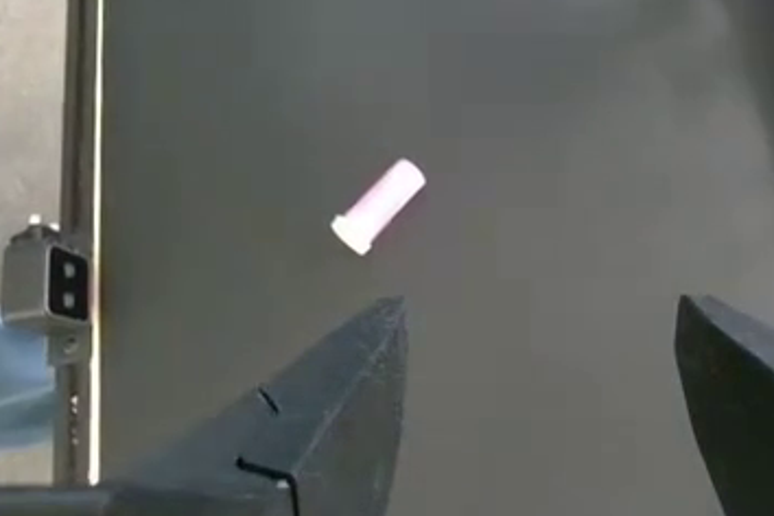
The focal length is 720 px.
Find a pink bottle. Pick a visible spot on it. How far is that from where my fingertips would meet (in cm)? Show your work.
Where the fingertips would meet: pixel (560, 333), depth ≈ 10.9 cm
Pink bottle: pixel (357, 226), depth ≈ 44.5 cm
Ahead = object depth − fingertip depth = 44.5 − 10.9 = 33.6 cm
Right of the fingertips ≈ -9.4 cm
Down from the fingertips ≈ -1.0 cm
Total distance = √(ahead² + right² + down²) = √(33.6² + (-9.4)² + (-1.0)²) = 34.9 cm
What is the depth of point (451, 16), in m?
0.518
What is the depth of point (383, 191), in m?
0.455
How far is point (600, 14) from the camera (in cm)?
52.7
